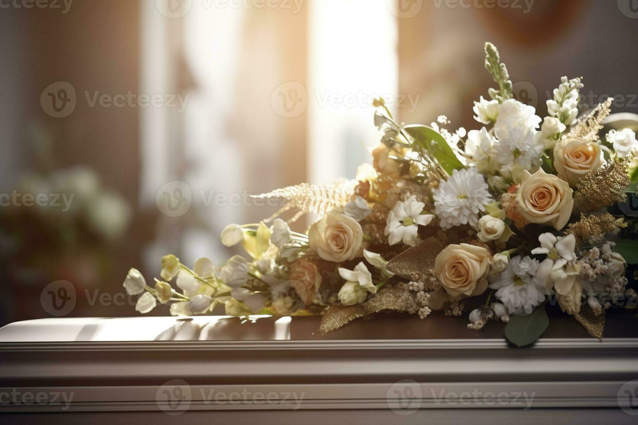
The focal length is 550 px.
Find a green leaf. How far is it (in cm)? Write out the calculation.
Location: (435, 146)
Endpoints: (406, 125), (461, 169)
Size in pixels = √((461 - 406)² + (169 - 125)²) = 70 px
Real size ≈ 8.4 cm
Distance = focal length · real size / size in pixels = 550 · 8.4 / 70 = 66.0 cm
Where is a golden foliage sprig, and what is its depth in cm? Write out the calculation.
Location: (310, 198)
Endpoints: (251, 197), (351, 195)
Size in pixels = √((351 - 251)² + (197 - 195)²) = 100 px
Real size ≈ 12.5 cm
Distance = focal length · real size / size in pixels = 550 · 12.5 / 100 = 68.8 cm
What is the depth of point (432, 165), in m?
0.662
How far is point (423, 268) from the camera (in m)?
0.598
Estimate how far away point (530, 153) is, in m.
0.618
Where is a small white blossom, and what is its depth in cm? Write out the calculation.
Location: (406, 221)
Endpoints: (388, 242), (422, 202)
Size in pixels = √((422 - 388)² + (242 - 202)²) = 52 px
Real size ≈ 5.9 cm
Distance = focal length · real size / size in pixels = 550 · 5.9 / 52 = 62.4 cm
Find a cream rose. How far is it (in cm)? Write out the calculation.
Location: (544, 199)
Endpoints: (521, 179), (568, 220)
Size in pixels = √((568 - 521)² + (220 - 179)²) = 62 px
Real size ≈ 6.6 cm
Distance = focal length · real size / size in pixels = 550 · 6.6 / 62 = 58.5 cm
